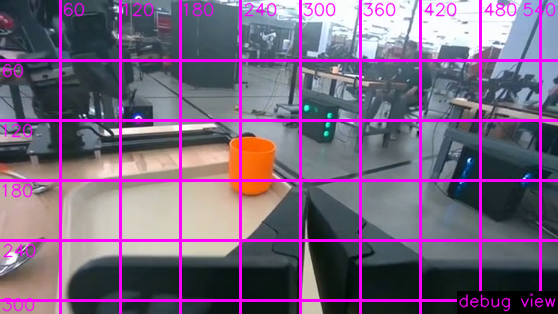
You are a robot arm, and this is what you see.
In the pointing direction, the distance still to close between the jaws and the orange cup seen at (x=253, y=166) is 0.368m.
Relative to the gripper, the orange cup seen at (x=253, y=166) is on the left.
